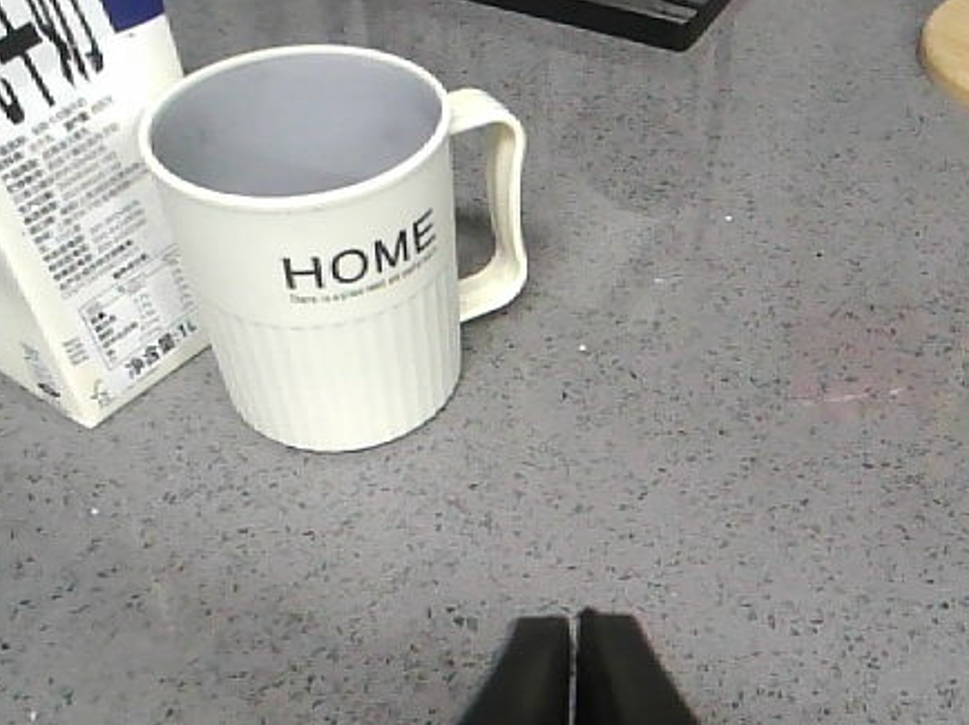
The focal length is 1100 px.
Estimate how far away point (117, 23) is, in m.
0.303
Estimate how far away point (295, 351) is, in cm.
31.2
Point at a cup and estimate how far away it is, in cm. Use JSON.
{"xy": [300, 157], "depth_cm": 34.7}
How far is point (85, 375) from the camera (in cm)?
33.9
